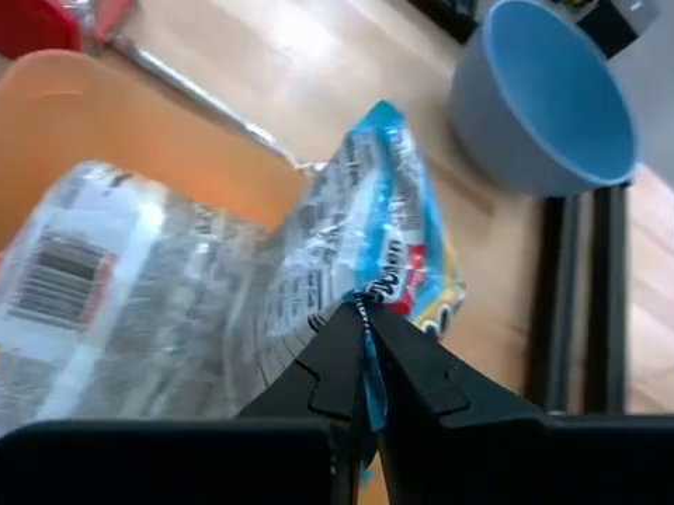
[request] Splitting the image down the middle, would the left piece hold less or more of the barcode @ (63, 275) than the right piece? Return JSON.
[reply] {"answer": "more"}
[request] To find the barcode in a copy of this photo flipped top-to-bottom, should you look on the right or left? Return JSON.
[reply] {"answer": "left"}
